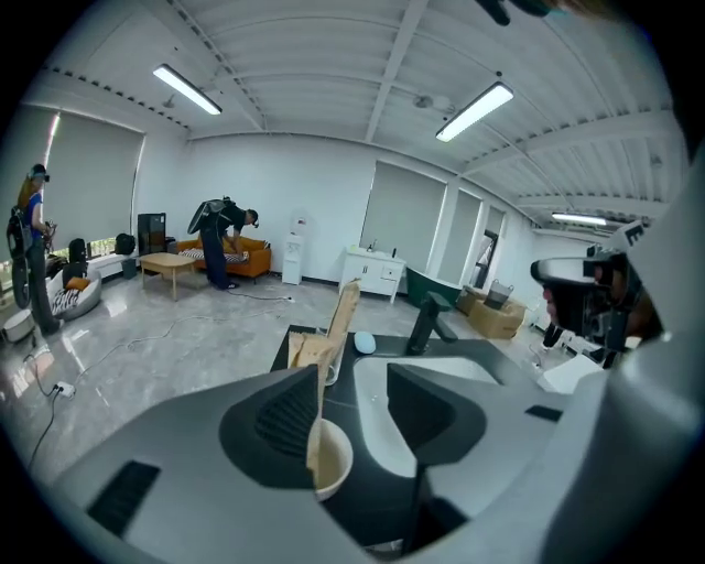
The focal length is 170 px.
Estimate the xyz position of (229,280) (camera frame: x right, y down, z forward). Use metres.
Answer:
(-1.832, -0.033, 2.153)

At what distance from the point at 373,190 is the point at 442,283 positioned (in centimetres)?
210.3

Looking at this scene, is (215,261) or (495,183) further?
(495,183)

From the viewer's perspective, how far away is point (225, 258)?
196.2cm

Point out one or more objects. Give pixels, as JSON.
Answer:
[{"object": "small white cup", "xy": [334, 463]}, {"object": "wooden toothbrush", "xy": [321, 392]}]

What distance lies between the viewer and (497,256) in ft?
10.709

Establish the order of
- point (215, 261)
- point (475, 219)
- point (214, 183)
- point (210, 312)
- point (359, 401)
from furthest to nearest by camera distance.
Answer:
1. point (475, 219)
2. point (214, 183)
3. point (215, 261)
4. point (210, 312)
5. point (359, 401)

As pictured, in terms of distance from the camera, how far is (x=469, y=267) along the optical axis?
10.904ft

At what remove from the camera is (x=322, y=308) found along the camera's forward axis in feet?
7.215

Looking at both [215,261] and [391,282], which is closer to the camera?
[215,261]

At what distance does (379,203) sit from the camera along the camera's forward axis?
9.429 ft

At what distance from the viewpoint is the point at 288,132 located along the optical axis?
7.178 feet

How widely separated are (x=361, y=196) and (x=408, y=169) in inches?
41.68

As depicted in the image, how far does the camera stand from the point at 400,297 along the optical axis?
323.8cm

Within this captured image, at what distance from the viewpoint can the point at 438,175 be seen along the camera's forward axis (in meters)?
2.744

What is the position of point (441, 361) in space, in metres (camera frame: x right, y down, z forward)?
(0.272, 0.244, 0.447)

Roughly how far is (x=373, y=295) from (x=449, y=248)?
1939 mm

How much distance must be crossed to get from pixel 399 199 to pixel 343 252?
57.67 inches
